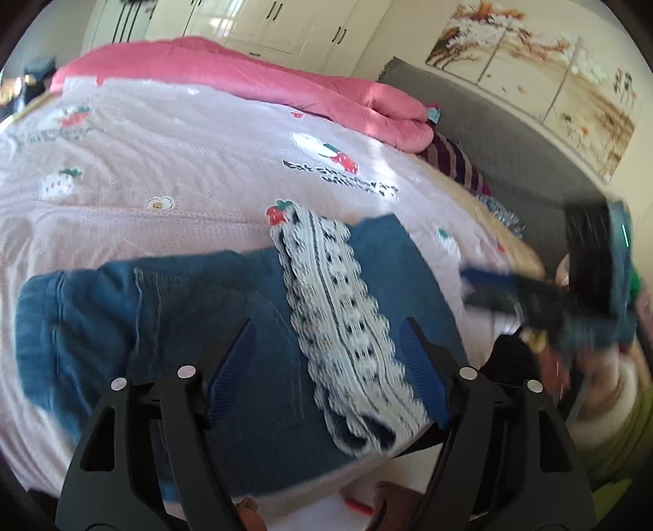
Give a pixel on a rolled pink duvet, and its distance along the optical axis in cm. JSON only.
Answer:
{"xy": [253, 82], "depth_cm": 56.1}

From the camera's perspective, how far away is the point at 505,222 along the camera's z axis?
3.339 ft

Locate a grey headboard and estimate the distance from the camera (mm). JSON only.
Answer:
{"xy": [489, 130], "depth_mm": 1191}

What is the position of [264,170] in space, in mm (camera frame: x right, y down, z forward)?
(-90, -133, 345)

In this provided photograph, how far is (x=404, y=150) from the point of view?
3.353 feet

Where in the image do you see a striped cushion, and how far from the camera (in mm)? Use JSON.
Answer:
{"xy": [452, 159], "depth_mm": 1083}

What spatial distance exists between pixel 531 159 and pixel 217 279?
1636 mm

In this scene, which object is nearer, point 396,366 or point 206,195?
point 396,366

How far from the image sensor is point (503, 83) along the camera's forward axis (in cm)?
112.4

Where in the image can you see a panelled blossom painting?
(543, 69)

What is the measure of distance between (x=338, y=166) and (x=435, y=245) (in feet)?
0.79

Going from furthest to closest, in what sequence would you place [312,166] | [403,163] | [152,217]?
[403,163] > [312,166] > [152,217]

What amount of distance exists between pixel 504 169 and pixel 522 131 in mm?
318

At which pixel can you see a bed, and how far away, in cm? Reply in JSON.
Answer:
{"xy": [163, 163], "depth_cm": 25.9}

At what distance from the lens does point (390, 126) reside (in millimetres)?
932

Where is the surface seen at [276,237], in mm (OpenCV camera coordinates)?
(-43, -20, 213)

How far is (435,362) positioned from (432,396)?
0.01 metres

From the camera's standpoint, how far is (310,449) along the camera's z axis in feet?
0.40

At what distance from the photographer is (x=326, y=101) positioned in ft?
2.28

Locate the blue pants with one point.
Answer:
(228,326)

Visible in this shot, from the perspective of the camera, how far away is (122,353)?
0.08 m

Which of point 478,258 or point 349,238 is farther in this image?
point 478,258

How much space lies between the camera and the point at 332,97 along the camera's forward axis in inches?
27.94
